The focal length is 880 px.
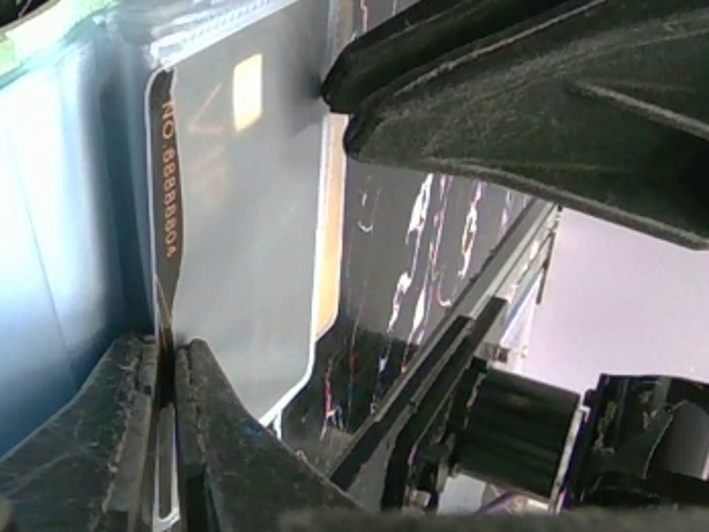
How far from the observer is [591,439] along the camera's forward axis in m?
0.488

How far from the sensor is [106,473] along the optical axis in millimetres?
83

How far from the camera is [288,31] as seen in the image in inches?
5.65

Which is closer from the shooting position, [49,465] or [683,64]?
[49,465]

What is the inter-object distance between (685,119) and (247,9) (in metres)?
0.079

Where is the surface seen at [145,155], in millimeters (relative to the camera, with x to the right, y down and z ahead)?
(-28, -15, 117)

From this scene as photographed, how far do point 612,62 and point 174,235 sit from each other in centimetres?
7.8

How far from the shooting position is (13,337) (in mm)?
109

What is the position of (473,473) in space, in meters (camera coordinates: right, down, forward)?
(0.061, 0.112, 0.498)

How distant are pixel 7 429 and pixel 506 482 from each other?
1.344ft

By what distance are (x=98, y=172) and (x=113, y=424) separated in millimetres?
39

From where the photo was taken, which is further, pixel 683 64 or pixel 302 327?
pixel 302 327

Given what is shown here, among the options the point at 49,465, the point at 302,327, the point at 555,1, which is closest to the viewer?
the point at 49,465

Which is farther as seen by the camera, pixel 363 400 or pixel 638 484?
pixel 638 484

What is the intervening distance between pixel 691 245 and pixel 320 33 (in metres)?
0.083

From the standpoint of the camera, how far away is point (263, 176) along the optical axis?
0.149 meters

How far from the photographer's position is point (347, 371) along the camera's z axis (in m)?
0.309

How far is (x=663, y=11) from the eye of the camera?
14.5 centimetres

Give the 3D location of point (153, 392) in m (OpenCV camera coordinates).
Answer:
(-0.028, 0.017, 0.119)

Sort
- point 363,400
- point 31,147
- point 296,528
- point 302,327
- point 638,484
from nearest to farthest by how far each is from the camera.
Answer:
1. point 296,528
2. point 31,147
3. point 302,327
4. point 363,400
5. point 638,484

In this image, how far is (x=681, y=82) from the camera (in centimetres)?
16.3

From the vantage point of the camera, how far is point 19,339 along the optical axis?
11.0cm

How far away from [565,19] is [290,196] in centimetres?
5.3
